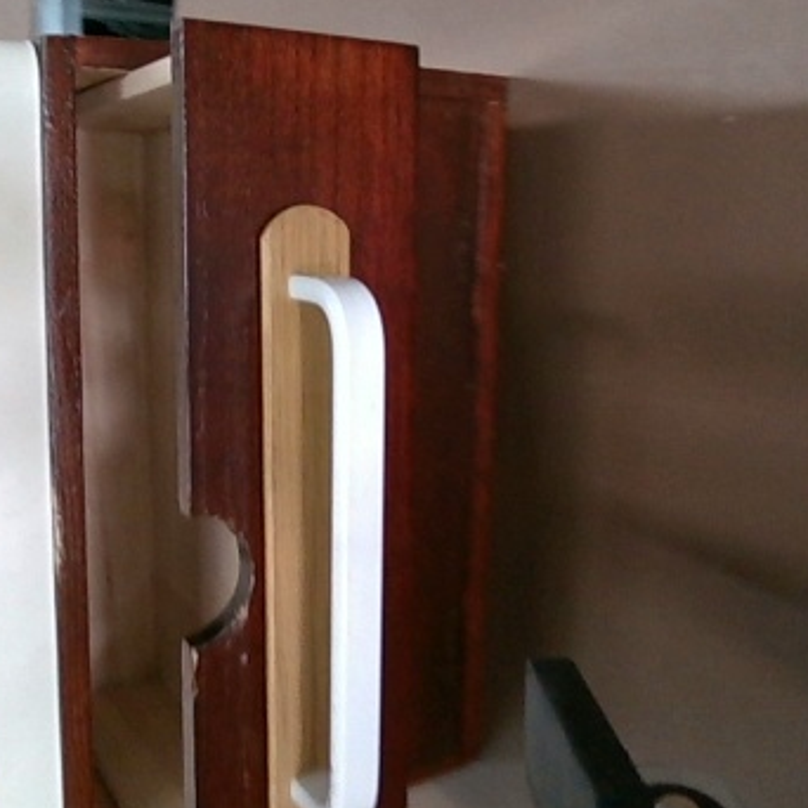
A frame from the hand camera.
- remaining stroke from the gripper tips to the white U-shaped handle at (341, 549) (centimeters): 8.4
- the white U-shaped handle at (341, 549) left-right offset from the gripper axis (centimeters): 1.9 right
